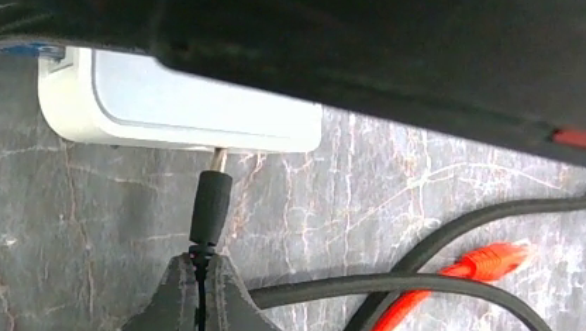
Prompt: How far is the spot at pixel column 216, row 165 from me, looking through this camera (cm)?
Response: 15.2 centimeters or so.

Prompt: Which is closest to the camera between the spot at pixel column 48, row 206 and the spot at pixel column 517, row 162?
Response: Looks like the spot at pixel column 48, row 206.

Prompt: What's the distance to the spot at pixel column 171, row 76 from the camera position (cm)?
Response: I'd say 13.1 centimeters.

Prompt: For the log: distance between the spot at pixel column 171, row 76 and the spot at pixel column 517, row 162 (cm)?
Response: Best guess: 19.9 centimeters.

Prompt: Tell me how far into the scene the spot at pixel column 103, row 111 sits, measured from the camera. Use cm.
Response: It's roughly 11.9 centimeters from the lens.

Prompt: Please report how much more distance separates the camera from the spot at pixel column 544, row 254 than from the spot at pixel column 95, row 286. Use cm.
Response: About 16.3 centimeters further away.

